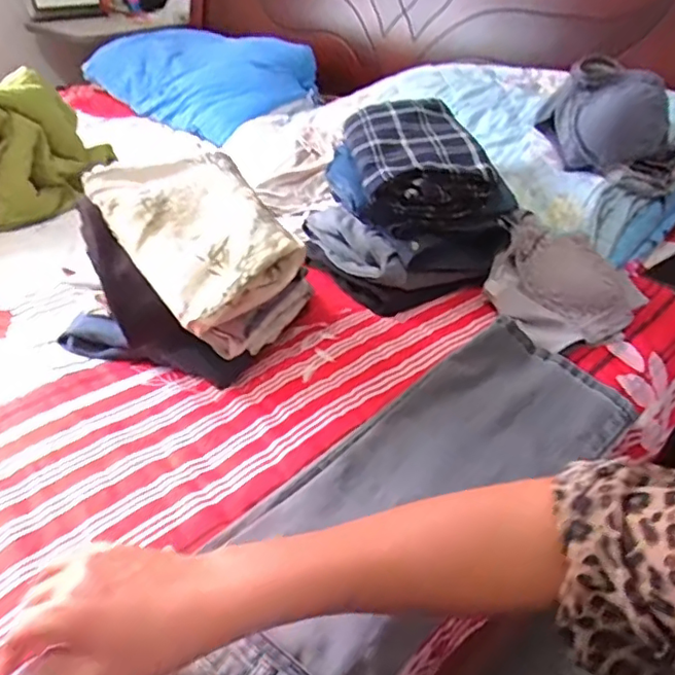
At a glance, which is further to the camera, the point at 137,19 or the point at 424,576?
the point at 137,19

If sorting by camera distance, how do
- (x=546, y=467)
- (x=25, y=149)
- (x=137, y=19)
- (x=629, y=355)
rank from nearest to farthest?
(x=546, y=467)
(x=629, y=355)
(x=25, y=149)
(x=137, y=19)

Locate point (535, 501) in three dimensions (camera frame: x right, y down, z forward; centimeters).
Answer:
(12.1, 10.0, 36.8)

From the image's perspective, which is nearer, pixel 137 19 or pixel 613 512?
pixel 613 512

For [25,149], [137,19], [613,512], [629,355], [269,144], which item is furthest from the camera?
[137,19]

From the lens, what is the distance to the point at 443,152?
2.674 feet

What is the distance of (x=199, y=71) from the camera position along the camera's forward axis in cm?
152.4

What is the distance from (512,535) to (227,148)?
3.938 ft

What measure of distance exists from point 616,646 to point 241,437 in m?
0.406

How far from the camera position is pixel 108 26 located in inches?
84.26

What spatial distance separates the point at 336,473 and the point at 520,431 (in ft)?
0.711

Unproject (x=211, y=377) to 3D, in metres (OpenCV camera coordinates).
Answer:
(-0.149, 0.047, 0.713)

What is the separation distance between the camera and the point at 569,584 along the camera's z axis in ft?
1.129

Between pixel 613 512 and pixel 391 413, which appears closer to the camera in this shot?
pixel 613 512

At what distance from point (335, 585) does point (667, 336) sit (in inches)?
24.70

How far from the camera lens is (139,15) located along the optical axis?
2122 millimetres

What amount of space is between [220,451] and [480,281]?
434 mm

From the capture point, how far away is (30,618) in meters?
0.344

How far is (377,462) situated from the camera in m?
0.617

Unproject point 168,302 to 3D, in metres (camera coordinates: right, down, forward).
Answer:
(-0.186, -0.039, 0.664)

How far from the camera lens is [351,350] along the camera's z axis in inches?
30.20

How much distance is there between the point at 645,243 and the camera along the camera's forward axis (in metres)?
0.939

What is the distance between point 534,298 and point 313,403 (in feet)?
1.168
